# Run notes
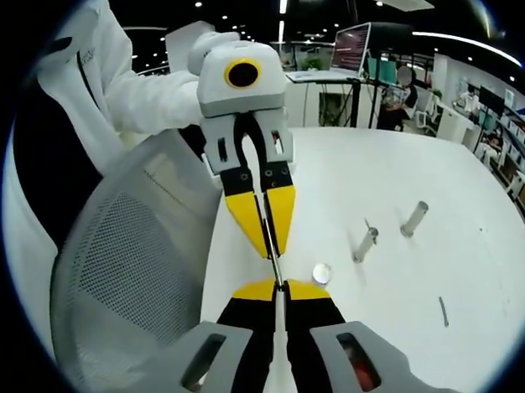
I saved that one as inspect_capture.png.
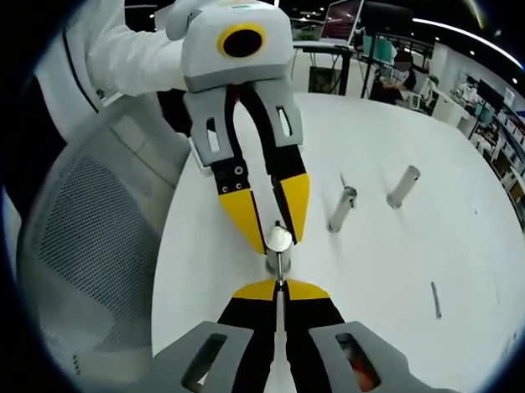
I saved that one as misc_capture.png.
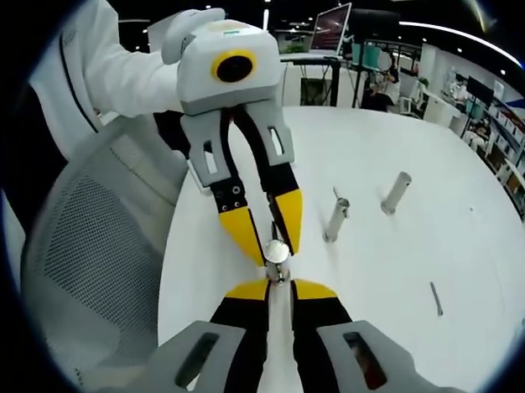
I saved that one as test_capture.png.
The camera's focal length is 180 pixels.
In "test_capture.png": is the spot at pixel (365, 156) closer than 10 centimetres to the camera nope
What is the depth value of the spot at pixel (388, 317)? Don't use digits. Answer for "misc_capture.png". twelve centimetres
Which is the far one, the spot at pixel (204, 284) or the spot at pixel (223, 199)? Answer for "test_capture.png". the spot at pixel (204, 284)
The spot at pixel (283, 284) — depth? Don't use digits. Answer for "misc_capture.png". eleven centimetres
